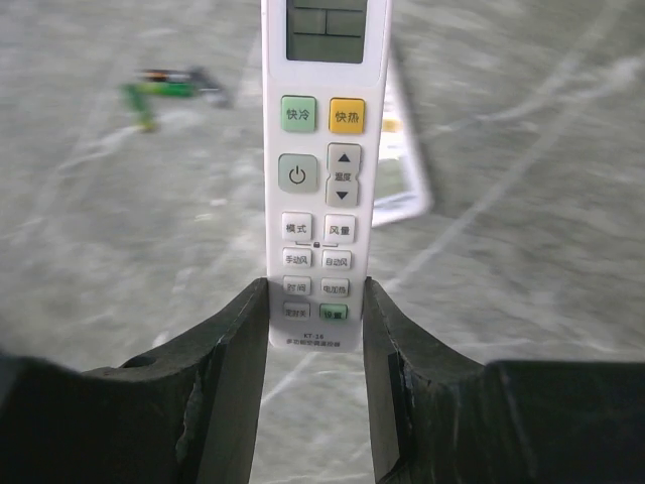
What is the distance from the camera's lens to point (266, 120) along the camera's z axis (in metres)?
0.12

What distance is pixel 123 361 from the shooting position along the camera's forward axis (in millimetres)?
365

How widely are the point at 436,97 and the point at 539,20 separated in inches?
2.85

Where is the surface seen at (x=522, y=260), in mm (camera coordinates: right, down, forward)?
(122, 13, 251)

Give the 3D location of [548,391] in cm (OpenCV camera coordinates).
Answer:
(1.8, 1.3, 3.3)

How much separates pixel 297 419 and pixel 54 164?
0.32 m

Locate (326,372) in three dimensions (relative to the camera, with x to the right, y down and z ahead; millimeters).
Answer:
(-3, 100, 300)

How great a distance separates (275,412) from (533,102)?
29.0cm

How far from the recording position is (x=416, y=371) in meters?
0.07

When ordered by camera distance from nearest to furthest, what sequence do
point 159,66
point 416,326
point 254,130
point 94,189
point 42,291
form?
point 416,326 → point 254,130 → point 159,66 → point 94,189 → point 42,291

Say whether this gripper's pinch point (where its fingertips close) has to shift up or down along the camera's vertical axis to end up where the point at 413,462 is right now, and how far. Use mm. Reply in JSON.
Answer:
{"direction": "down", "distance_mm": 18}

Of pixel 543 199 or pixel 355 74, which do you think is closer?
pixel 355 74

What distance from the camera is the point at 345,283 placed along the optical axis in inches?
5.62

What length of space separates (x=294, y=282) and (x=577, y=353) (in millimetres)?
204

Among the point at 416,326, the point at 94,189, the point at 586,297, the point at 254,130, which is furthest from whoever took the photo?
the point at 94,189

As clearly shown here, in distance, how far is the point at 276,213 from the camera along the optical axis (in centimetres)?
13.1

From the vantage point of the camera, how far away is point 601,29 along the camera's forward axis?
8.97 inches

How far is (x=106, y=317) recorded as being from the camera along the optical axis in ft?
1.21

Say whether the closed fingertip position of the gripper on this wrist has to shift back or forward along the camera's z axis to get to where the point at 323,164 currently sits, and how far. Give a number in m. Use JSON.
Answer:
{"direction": "back", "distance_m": 0.025}

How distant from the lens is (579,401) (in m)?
0.03

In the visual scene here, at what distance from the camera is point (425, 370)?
0.07 metres

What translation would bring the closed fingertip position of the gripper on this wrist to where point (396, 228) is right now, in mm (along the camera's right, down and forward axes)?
(51, -26, 125)

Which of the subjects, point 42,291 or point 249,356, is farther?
point 42,291

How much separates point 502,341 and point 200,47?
0.31m

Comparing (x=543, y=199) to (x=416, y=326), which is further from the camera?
(x=543, y=199)

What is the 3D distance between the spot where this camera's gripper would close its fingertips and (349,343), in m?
0.03

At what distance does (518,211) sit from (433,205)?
52mm
